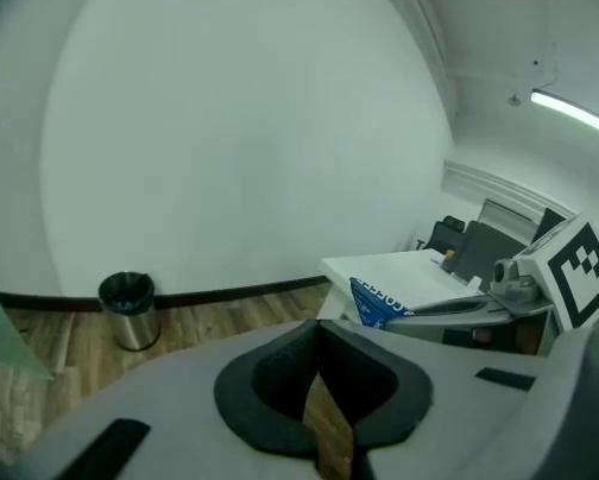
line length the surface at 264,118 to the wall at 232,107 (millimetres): 164
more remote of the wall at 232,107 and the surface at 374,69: surface at 374,69
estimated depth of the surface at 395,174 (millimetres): 1611
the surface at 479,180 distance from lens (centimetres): 214.0
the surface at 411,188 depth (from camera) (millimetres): 1950
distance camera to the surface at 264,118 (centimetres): 77.0
